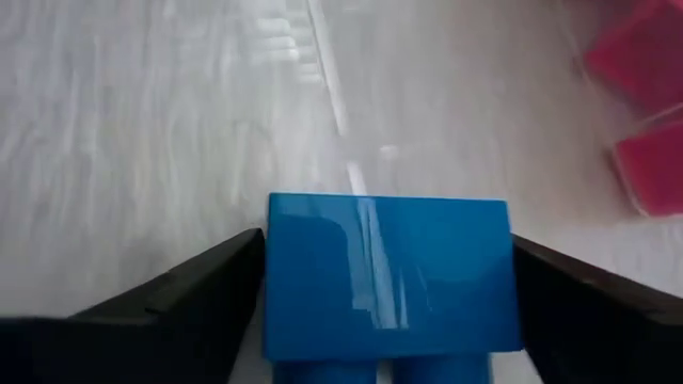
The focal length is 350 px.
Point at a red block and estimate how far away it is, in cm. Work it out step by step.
Pixel: (648, 153)
Opposite edges: (649, 131), (649, 213)
Apparent size = 213 − 131 = 82 px
Actual size ≈ 3.1 cm
Distance from the camera = focal length × actual size ÷ apparent size = 350 × 3.1 ÷ 82 = 13.2 cm
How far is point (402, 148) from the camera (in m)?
0.125
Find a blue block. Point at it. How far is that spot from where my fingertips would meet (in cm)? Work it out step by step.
Where the fingertips would meet: at (372, 252), depth ≈ 10.9 cm
Blue block: at (390, 275), depth ≈ 8.0 cm
Ahead = object depth − fingertip depth = 8.0 − 10.9 = -2.9 cm
Right of the fingertips ≈ 0.1 cm
Down from the fingertips ≈ 0.1 cm
Total distance = √(ahead² + right² + down²) = √((-2.9)² + 0.1² + 0.1²) = 2.9 cm
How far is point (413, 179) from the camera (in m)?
0.123
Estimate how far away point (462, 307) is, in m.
0.081
